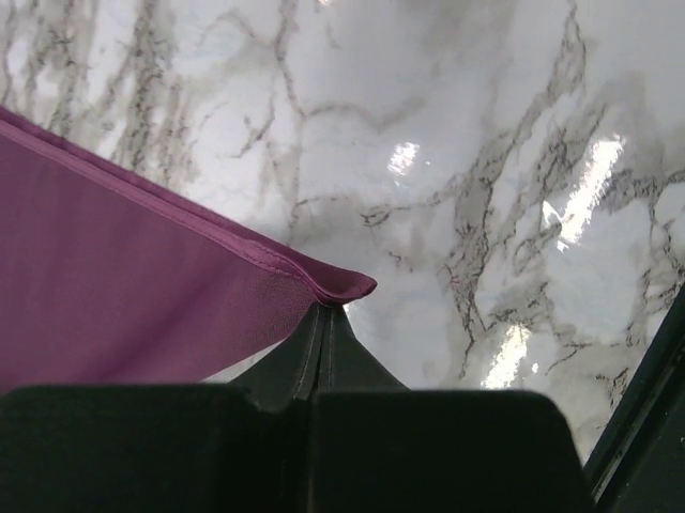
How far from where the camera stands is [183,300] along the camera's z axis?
212 millimetres

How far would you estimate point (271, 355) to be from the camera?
0.316ft

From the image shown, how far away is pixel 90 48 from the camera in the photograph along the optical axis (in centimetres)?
22.0

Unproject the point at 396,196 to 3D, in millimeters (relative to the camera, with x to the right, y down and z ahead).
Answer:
(23, -29, 187)

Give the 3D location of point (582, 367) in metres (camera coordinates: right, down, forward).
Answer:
(0.099, 0.044, 0.173)

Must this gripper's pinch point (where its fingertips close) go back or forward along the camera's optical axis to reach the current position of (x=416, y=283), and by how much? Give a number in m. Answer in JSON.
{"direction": "forward", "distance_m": 0.037}

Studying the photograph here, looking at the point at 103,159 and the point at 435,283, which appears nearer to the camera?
the point at 435,283

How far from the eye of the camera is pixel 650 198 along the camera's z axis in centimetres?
16.4

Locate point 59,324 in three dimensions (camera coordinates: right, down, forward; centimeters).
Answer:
(-15.9, 3.5, 23.1)

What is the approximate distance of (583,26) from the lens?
0.167 meters

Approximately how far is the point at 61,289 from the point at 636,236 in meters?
0.282

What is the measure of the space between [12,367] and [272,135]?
0.204m

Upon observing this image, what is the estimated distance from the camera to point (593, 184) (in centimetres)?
16.9

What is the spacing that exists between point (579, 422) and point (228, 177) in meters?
0.192

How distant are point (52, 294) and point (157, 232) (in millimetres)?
77

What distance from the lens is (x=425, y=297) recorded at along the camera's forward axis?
7.32 inches

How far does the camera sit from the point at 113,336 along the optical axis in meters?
0.223

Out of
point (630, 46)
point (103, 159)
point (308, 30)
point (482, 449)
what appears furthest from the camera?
point (103, 159)

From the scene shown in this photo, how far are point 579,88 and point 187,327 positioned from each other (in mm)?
208

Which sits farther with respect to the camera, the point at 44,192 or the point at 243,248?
the point at 44,192

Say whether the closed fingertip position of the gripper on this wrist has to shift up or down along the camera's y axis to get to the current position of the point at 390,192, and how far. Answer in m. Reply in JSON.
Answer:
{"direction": "up", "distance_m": 0.049}

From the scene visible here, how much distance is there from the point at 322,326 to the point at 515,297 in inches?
3.88

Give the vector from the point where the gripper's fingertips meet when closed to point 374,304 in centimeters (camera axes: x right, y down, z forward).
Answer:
(1.9, 0.1, 4.2)

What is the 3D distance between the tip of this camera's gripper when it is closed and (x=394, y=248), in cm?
5.4

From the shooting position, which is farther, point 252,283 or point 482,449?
point 252,283

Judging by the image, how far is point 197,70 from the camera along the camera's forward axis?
20.6 cm

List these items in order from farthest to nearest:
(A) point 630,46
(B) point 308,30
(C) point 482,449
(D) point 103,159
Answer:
(D) point 103,159 → (B) point 308,30 → (A) point 630,46 → (C) point 482,449
